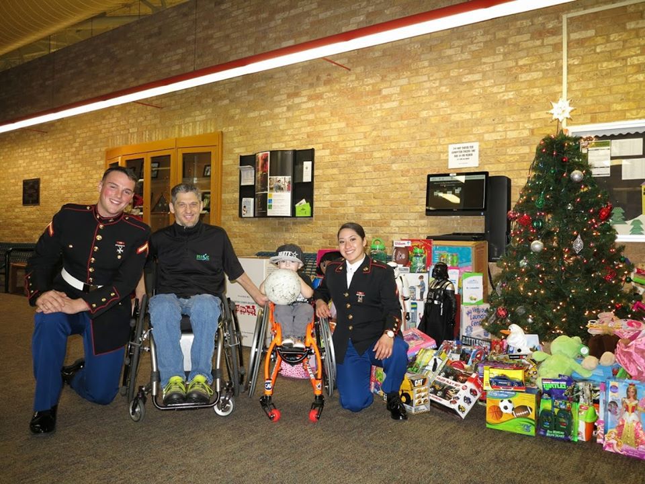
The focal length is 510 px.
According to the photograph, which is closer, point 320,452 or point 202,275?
point 320,452

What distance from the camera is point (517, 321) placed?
4.11 m

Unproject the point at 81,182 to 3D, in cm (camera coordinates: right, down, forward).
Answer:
(-454, -112, 962)

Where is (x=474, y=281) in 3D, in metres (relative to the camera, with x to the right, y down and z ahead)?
(1.36, 0.35, 4.59)

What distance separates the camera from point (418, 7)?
5.75 m

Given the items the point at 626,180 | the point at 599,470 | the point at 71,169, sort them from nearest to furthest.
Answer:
the point at 599,470 → the point at 626,180 → the point at 71,169

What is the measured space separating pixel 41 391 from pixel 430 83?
4727 millimetres

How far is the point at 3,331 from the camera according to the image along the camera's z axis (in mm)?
5758

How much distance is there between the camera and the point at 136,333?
2.94 m

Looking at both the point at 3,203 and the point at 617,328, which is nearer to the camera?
the point at 617,328

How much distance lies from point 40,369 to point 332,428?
1607 millimetres

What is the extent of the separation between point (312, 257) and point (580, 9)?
12.5 ft

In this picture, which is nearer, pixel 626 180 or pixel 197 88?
pixel 626 180

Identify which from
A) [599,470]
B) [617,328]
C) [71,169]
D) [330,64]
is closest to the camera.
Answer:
[599,470]

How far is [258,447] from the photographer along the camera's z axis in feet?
8.56

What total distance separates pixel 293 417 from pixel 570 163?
2.89 m

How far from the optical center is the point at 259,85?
23.4 feet

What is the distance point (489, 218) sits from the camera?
201 inches

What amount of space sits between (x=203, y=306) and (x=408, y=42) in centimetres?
424

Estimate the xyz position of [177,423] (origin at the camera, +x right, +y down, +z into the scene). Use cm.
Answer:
(-84, 104, 295)

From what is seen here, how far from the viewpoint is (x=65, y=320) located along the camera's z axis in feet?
9.34

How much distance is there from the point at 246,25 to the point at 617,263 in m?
5.77

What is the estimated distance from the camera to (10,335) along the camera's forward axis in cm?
553
